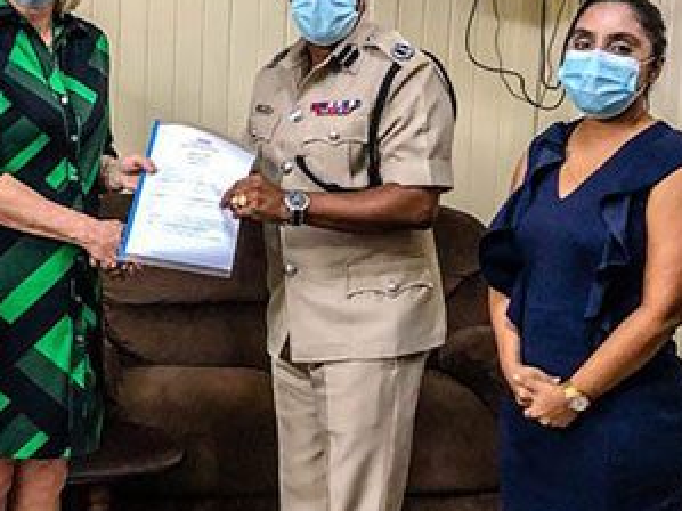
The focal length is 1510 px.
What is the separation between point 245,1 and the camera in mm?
4305

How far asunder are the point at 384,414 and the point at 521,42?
201 cm

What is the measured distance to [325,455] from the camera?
9.07ft

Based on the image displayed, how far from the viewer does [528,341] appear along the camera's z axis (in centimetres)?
246

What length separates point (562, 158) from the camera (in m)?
2.48

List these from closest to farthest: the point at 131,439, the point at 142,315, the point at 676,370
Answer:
the point at 676,370
the point at 131,439
the point at 142,315

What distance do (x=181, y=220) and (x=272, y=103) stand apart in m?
0.32

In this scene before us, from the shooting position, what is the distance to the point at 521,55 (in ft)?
14.5

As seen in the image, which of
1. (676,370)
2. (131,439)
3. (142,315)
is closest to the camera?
(676,370)

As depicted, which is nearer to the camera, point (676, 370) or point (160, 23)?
point (676, 370)

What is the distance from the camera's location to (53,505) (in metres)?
2.78

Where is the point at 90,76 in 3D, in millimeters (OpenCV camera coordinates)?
(-449, -320, 2687)

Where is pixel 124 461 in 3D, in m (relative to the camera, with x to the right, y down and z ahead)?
(-0.45, 0.42, 3.07)

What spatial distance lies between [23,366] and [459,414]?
1403 mm

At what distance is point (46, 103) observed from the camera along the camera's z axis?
2581 mm

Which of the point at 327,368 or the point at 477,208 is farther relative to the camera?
the point at 477,208

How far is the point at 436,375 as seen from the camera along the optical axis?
12.7 feet

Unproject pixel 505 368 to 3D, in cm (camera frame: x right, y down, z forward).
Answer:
(27, 18, 248)

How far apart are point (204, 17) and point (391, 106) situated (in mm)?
1756

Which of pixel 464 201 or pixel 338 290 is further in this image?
pixel 464 201

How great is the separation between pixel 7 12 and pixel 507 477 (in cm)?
116

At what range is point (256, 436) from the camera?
360 cm

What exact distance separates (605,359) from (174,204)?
0.79m
